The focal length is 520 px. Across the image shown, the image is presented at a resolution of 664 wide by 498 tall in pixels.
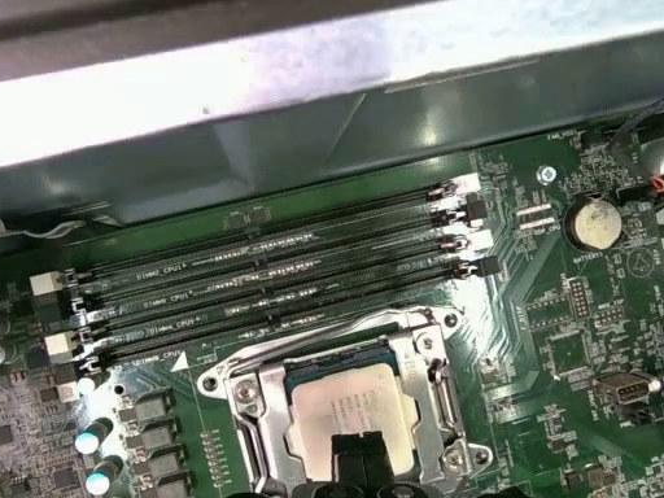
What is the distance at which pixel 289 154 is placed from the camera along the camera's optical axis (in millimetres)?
134

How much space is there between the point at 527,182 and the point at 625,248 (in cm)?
5.0

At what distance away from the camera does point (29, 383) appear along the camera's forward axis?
0.181 meters

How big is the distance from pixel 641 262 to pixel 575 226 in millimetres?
37

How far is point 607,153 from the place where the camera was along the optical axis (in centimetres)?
20.8

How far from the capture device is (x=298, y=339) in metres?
0.191

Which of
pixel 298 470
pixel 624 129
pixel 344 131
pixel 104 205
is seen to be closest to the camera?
pixel 344 131

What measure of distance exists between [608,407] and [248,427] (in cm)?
14.5

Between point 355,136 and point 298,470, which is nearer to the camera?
point 355,136

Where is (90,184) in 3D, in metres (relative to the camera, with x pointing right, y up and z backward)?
(-0.060, 0.016, -0.128)

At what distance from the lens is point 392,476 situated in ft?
0.412

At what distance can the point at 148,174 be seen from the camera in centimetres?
12.8

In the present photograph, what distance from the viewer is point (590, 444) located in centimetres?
20.8

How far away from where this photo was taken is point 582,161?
0.208 metres

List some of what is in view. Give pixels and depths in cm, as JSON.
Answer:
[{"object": "thin silvery metal cpu cover", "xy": [254, 410], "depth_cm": 18.8}]

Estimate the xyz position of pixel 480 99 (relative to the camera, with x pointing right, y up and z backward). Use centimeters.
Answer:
(3.5, 3.5, -12.0)

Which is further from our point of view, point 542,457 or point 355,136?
point 542,457
